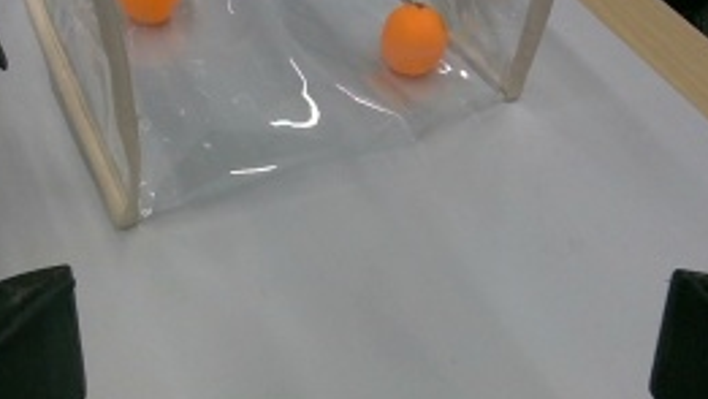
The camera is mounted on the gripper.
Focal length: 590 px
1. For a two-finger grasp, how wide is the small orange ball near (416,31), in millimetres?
The small orange ball near (416,31) is roughly 37mm across.
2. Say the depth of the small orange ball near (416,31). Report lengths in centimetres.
The camera is separated from the small orange ball near (416,31) by 33.3cm.
